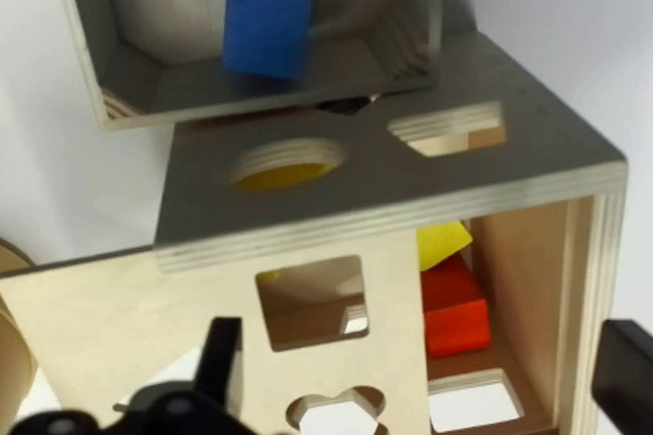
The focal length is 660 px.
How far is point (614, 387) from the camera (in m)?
0.150
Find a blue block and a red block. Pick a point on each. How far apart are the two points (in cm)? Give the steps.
Blue block: pixel (269, 1), depth ~ 23.1 cm
Red block: pixel (455, 311), depth ~ 30.4 cm
Difference across the image ~ 14.2 cm
Depth difference = 30.4 - 23.1 = 7.3 cm
Distance = sqrt(difference across the image**2 + depth difference**2) = sqrt(14.2**2 + 7.3**2) = 16.0 cm
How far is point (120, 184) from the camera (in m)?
0.334
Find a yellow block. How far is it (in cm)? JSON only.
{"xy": [443, 238], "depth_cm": 31.6}
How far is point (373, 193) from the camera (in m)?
0.195
